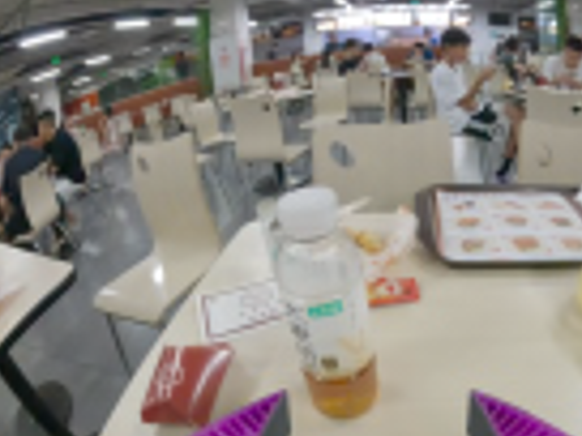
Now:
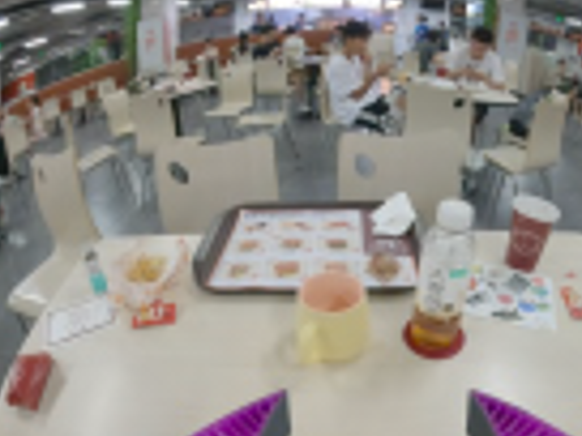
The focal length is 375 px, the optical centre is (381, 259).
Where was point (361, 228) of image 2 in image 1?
[572, 208]
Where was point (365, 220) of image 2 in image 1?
[571, 201]
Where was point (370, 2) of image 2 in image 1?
[438, 19]
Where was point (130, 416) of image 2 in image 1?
[401, 419]
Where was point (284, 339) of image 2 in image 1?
[562, 310]
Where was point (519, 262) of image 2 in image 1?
out of view
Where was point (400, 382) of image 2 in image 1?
out of view
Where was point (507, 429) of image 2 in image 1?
on the gripper
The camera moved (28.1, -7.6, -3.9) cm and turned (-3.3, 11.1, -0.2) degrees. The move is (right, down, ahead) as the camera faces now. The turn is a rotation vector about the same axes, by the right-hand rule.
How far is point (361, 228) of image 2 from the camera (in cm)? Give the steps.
Same point in image 1: (572, 208)
Lens distortion: too large to triangulate
Depth ≈ 75.6 cm
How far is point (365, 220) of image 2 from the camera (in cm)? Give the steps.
Same point in image 1: (571, 201)
Lens distortion: too large to triangulate
Depth ≈ 78.4 cm
